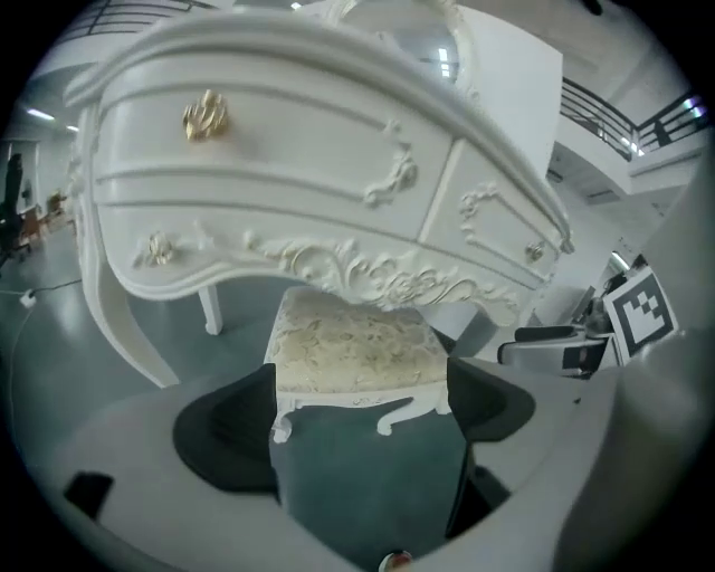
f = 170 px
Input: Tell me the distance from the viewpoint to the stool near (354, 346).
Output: 28.2 centimetres
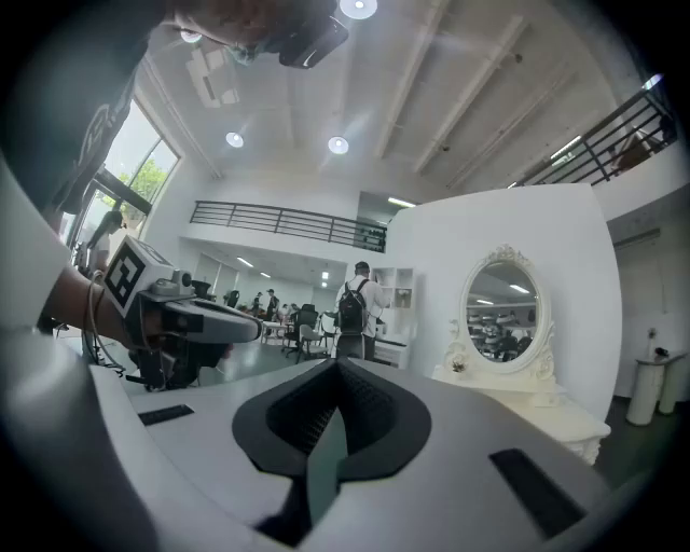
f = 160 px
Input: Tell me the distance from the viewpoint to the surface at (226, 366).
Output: 193.2 centimetres
